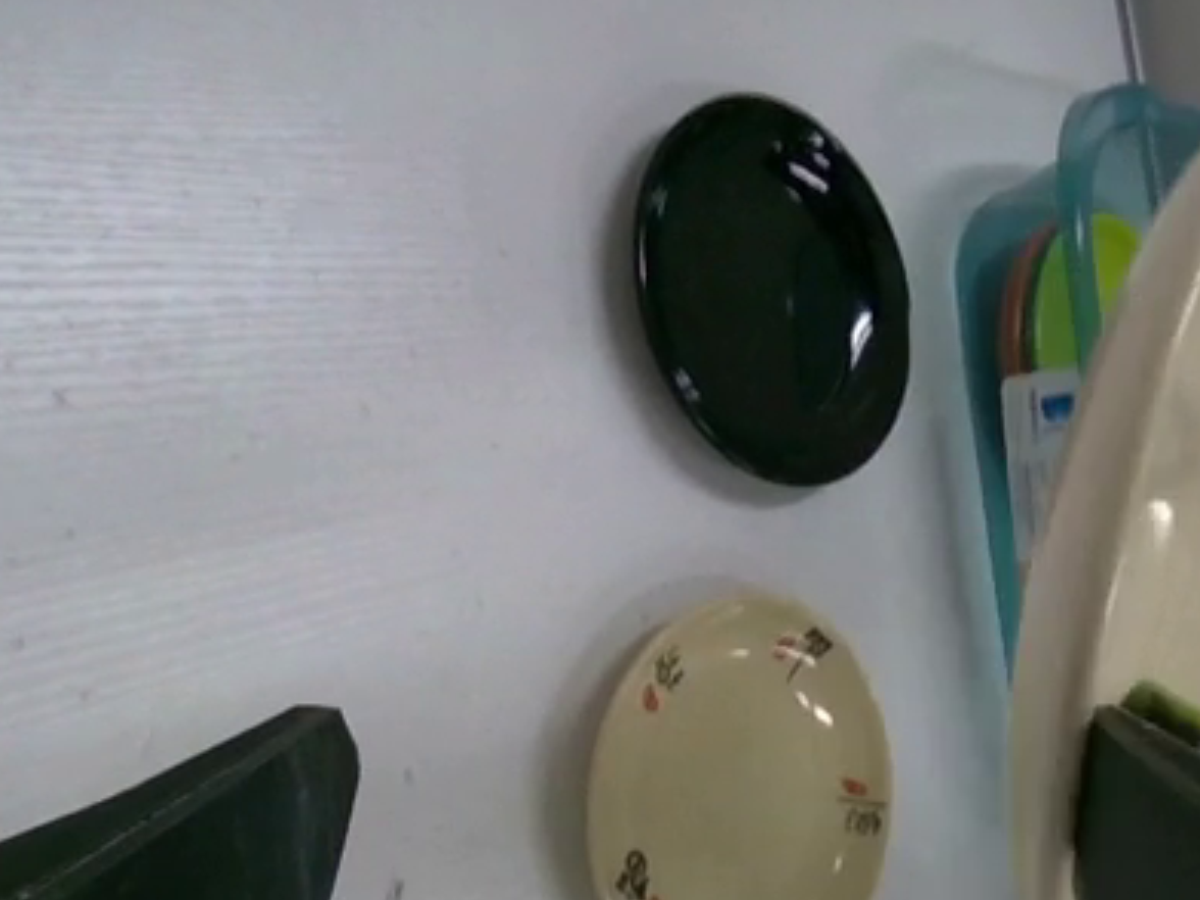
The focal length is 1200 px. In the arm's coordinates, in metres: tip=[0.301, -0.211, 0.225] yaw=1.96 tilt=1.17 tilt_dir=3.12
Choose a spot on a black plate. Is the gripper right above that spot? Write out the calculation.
Black plate: pixel (769, 261)
Going straight down, the gripper lands at: (145, 735)
Gap right in the picture: about 0.215 m
Gap up in the picture: about 0.181 m
Picture right, in the arm's axes = (cos(yaw), sin(yaw)) = (cos(1.96), sin(1.96)) = (-0.379, 0.925)
Picture up, in the arm's axes = (-sin(yaw), cos(yaw)) = (-0.925, -0.379)
Move = gap right * picture right + gap up * picture up = 0.215 * (-0.379, 0.925) + 0.181 * (-0.925, -0.379) = (-0.249, 0.130) m
Target = tip + move = (0.301, -0.211) + (-0.249, 0.130) = (0.052, -0.081) m
Distance to move = sqrt((-0.249)^2 + 0.130^2) = 0.281 m
Lined up (within 0.02 m)? 0.281 >= 0.02, so no
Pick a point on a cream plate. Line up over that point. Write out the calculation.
Cream plate: pixel (742, 782)
Going straight down, the gripper lands at: (145, 735)
Gap right in the picture: about 0.209 m
Gap up in the picture: about -0.019 m
Picture right, in the arm's axes = (cos(yaw), sin(yaw)) = (cos(1.96), sin(1.96)) = (-0.379, 0.925)
Picture up, in the arm's axes = (-sin(yaw), cos(yaw)) = (-0.925, -0.379)
Move = gap right * picture right + gap up * picture up = 0.209 * (-0.379, 0.925) + (-0.019) * (-0.925, -0.379) = (-0.062, 0.201) m
Target = tip + move = (0.301, -0.211) + (-0.062, 0.201) = (0.239, -0.010) m
Distance to move = sqrt((-0.062)^2 + 0.201^2) = 0.210 m
Lined up before the move (within 0.02 m)? 0.210 >= 0.02, so no
